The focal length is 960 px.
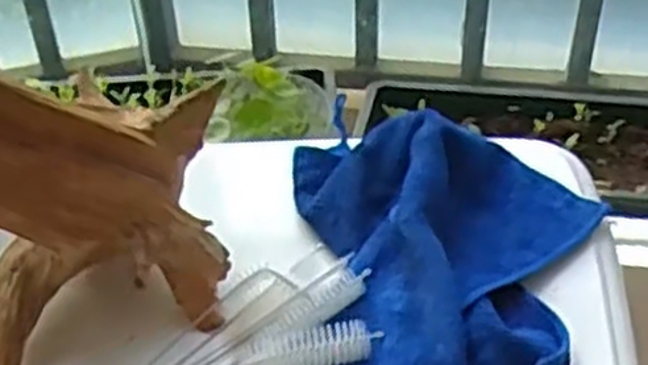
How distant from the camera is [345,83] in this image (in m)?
1.075

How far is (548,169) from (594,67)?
51.5 cm

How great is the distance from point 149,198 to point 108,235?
2.7 cm

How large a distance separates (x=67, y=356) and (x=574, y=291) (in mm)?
267

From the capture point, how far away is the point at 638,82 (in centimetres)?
105.2

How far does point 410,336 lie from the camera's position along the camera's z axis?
465 millimetres

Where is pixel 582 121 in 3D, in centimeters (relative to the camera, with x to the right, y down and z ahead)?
(26.8, -6.3, 98.7)

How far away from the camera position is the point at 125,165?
0.458 m

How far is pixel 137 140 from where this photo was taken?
0.459 m

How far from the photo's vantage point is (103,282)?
53.2 cm

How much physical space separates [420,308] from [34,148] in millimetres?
200

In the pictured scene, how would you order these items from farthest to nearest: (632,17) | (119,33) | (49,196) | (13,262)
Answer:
(119,33) → (632,17) → (13,262) → (49,196)

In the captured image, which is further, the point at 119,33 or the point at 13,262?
the point at 119,33

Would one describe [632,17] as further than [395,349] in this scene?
Yes

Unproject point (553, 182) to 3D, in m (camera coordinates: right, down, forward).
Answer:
(0.134, 0.000, 0.556)

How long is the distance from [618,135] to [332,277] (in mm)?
580

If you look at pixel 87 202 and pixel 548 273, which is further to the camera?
pixel 548 273

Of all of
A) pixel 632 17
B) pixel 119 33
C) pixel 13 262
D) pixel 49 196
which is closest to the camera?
pixel 49 196

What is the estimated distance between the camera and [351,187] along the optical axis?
1.792ft

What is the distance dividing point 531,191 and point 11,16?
727 millimetres

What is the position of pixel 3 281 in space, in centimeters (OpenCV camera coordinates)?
(-15.9, 4.9, 47.5)

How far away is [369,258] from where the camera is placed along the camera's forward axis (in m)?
0.504

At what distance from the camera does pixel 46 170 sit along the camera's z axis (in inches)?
16.70
